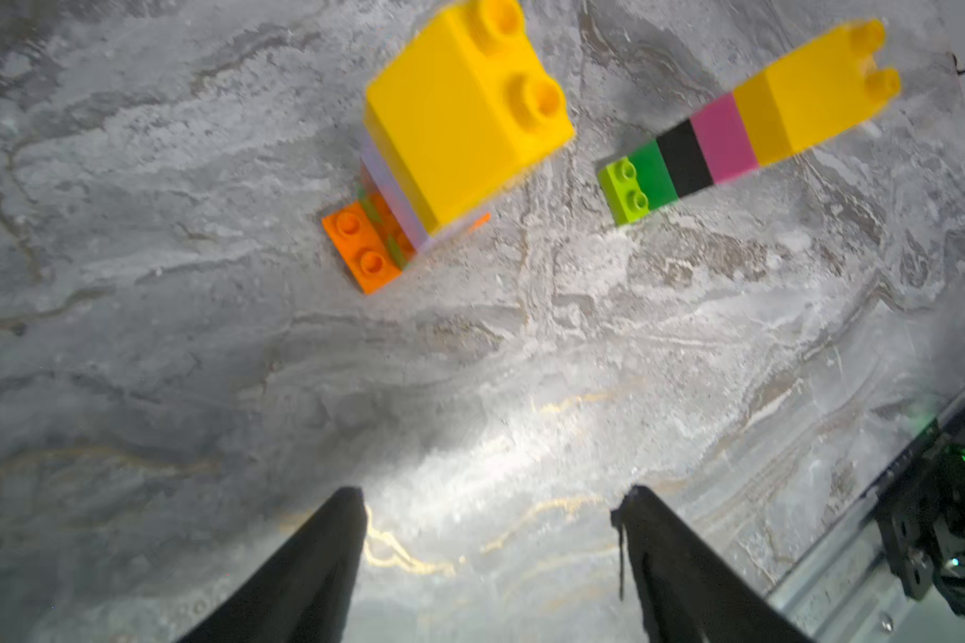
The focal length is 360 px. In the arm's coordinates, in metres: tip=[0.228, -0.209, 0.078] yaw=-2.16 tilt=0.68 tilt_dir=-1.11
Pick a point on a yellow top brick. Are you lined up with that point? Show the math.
Yellow top brick: at (466, 110)
Where the gripper would land if lowered straight down: (439, 445)
Gap right in the image ≈ -0.017 m (measured parallel to the ground, though from here the point appears right of the landing spot)
Gap up in the image ≈ 0.085 m
Image right, in the arm's axes = (cos(yaw), sin(yaw)) = (cos(-2.16), sin(-2.16)) = (-0.556, -0.831)
Image up, in the arm's axes = (-sin(yaw), cos(yaw)) = (0.831, -0.556)
Move = gap right × image right + gap up × image up = -0.017 × (-0.556, -0.831) + 0.085 × (0.831, -0.556) = (0.080, -0.033) m
Target = tip + move = (0.228, -0.209) + (0.080, -0.033) = (0.308, -0.242) m
Length of the move = √(0.080² + (-0.033)²) = 0.087 m
Lined up (within 0.02 m)? 0.087 ≥ 0.02, so no
